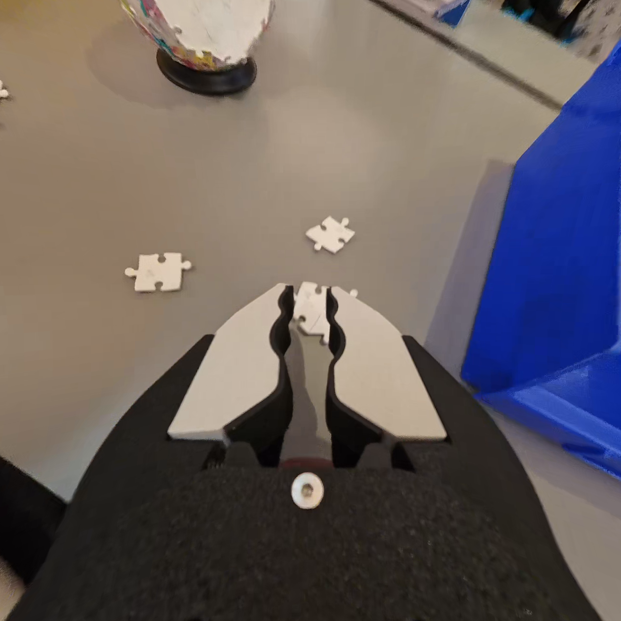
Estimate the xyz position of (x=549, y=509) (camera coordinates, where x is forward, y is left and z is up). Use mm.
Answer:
(169, -156, -129)

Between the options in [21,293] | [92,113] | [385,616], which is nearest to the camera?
[385,616]

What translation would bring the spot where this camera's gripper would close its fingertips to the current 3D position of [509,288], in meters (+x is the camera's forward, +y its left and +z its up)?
(0.041, -0.141, 0.005)

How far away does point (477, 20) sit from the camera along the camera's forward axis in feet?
1.250

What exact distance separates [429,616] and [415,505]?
1.4 cm

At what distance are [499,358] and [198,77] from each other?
0.329 meters

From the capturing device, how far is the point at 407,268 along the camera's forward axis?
8.46 inches

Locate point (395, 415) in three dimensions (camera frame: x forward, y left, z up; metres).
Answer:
(0.067, -0.022, -0.027)

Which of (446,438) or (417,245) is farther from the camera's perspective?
(417,245)

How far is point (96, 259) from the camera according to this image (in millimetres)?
174

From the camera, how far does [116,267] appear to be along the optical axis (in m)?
0.174

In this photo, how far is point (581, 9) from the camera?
3.548 feet

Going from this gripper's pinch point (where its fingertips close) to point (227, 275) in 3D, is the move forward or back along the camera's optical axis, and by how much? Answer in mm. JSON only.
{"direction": "forward", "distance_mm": 43}

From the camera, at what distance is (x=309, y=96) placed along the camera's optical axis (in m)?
0.264

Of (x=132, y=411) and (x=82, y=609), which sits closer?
(x=82, y=609)

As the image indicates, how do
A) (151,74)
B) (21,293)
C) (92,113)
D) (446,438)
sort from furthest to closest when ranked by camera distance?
(151,74) > (92,113) > (21,293) > (446,438)

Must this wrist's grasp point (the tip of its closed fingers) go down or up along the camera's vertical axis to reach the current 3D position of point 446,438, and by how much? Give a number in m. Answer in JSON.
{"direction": "down", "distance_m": 0.041}

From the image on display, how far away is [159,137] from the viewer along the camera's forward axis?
21.5 centimetres

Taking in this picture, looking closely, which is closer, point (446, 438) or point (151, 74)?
point (446, 438)

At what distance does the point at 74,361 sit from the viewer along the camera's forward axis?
0.153 meters

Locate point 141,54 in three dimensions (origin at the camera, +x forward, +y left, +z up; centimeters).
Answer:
(24.2, 15.7, 23.8)

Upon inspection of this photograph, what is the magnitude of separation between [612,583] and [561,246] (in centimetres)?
21.0

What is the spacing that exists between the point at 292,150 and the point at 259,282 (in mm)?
135

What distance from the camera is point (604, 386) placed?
0.669 feet

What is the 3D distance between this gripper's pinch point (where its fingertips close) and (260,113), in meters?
0.207

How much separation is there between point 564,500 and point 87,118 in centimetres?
44.7

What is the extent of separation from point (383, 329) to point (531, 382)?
0.088 metres
